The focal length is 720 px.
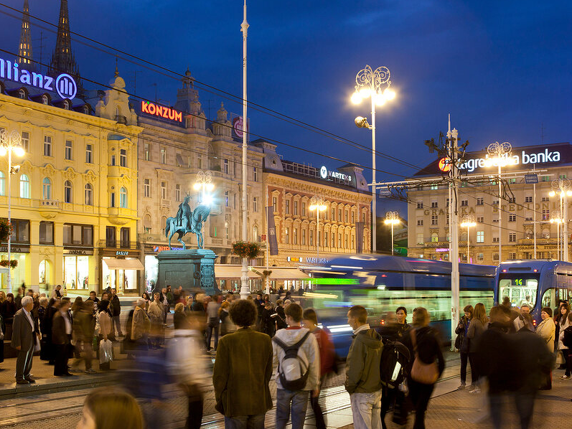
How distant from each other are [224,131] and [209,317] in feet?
159

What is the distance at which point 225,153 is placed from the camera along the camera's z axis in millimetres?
68316

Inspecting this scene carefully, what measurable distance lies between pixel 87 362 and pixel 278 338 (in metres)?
10.2

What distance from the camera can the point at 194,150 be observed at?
64.8 meters

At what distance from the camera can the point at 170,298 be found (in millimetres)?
31399

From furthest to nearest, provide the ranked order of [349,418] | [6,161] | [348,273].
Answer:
[6,161] > [348,273] > [349,418]

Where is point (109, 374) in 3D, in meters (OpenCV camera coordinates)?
(-4.19, 3.79, 17.05)

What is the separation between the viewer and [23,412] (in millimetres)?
11967

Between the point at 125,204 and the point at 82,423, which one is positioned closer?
the point at 82,423

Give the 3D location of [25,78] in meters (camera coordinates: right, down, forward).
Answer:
(-18.21, -9.51, 50.37)

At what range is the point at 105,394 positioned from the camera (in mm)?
2938

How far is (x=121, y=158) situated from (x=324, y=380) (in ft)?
166

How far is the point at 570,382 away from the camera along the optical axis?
1610 cm

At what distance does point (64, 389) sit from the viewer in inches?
585

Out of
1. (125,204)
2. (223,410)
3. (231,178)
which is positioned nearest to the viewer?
(223,410)

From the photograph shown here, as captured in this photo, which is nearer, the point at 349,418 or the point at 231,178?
the point at 349,418

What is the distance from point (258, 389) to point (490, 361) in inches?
101

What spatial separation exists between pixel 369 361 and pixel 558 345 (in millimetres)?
9650

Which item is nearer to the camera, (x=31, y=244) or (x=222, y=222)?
(x=31, y=244)

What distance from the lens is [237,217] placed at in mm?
69214

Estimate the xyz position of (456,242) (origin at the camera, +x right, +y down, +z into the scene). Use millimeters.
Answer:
(5402, 874, 22685)

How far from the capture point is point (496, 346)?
7.31 meters

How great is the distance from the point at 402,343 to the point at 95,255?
1922 inches
